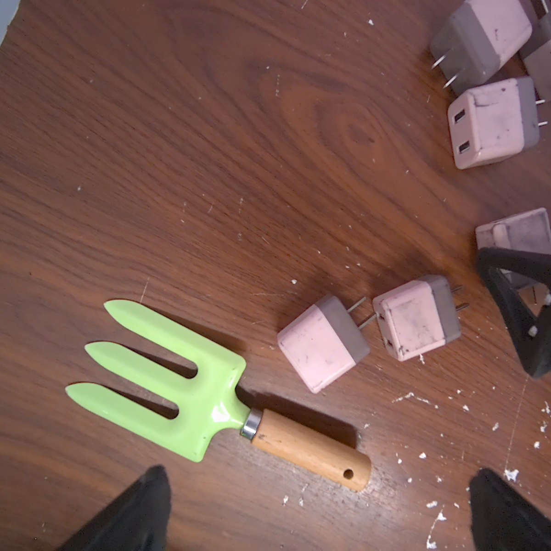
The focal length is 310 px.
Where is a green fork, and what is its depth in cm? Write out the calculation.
Position in the image: (213, 410)
Edge pixels: (88, 344), (367, 483)
Size in pixels = √((367 - 88)² + (483 - 344)²) = 312 px
Physical size ≈ 19.1 cm
Distance from the camera = focal length × physical size / size in pixels = 310 × 19.1 / 312 = 19.0 cm
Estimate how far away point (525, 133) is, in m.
0.196
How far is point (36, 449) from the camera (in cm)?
18.4
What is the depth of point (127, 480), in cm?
19.6
